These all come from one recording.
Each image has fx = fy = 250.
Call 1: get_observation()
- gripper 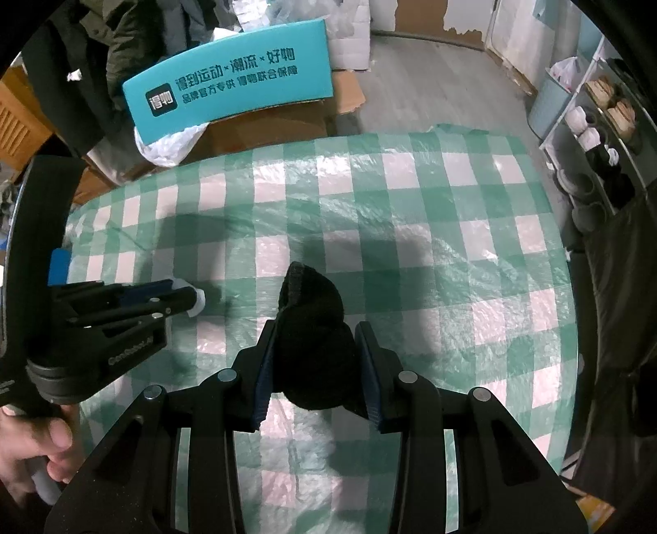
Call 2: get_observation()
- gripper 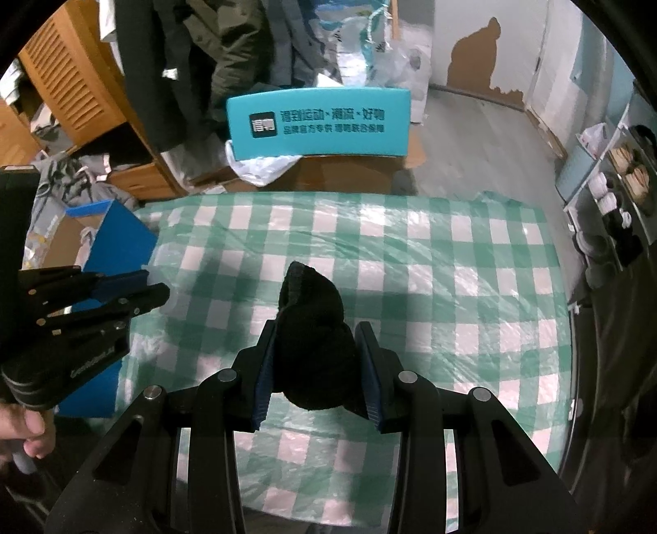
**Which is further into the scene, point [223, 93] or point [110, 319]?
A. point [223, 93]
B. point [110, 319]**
A

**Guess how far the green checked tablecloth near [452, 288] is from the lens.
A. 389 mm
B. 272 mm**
B

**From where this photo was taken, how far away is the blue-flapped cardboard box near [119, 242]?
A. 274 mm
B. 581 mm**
A

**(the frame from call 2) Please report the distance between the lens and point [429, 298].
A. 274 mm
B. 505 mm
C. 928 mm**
A

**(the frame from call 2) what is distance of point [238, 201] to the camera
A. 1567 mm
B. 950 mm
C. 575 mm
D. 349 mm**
D

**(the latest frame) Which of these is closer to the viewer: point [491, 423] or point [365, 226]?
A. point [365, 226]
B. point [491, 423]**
B

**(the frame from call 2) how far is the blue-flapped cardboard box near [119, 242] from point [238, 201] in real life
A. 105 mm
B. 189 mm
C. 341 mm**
B

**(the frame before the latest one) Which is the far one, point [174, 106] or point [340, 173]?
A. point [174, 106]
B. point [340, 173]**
A

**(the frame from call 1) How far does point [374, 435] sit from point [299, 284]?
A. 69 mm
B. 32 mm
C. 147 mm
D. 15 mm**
C

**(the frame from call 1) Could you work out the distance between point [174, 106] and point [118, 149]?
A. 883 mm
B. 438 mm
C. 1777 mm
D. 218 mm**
B

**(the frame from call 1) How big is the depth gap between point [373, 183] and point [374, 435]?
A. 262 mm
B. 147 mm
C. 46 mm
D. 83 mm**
C

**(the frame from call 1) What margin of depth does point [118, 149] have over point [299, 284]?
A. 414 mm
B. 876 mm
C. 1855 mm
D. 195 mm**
A

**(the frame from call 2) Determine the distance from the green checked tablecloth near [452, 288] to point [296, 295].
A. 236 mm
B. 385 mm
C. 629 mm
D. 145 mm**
A

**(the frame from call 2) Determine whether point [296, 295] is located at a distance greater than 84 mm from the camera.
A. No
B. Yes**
B

